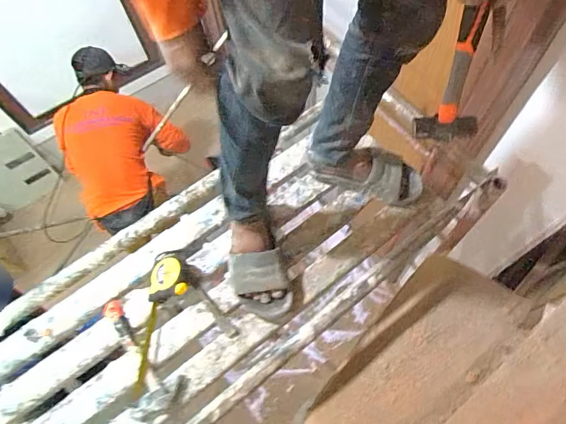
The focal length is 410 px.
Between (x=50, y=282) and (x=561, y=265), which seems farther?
(x=561, y=265)

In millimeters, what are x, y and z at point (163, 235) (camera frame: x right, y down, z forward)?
(-280, 56, 1002)

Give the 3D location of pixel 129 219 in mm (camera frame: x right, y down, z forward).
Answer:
(-628, 32, 1764)

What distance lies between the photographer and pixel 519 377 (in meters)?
0.74

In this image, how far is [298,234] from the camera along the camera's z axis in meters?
0.98

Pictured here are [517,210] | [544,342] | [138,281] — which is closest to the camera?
[544,342]

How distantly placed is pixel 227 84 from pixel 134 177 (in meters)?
1.37

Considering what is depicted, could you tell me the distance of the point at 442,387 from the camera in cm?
92.4

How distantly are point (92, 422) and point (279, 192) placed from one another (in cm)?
61.9

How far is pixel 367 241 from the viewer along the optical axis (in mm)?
965

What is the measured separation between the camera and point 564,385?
27.69 inches

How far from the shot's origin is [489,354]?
958mm

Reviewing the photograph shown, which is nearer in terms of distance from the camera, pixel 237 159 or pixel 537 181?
pixel 237 159

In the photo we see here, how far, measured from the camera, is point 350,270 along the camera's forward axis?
0.94m

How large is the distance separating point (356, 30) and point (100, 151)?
1.41m

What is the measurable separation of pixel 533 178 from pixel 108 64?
178.6 cm

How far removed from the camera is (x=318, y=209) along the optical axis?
1002 mm

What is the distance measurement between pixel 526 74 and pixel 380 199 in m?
0.44

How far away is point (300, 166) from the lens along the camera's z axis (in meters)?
1.05

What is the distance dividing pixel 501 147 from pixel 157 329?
1.01 meters

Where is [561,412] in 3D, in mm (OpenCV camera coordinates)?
(485, 351, 676)

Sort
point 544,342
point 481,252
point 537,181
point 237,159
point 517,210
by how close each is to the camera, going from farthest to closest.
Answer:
1. point 481,252
2. point 517,210
3. point 537,181
4. point 544,342
5. point 237,159
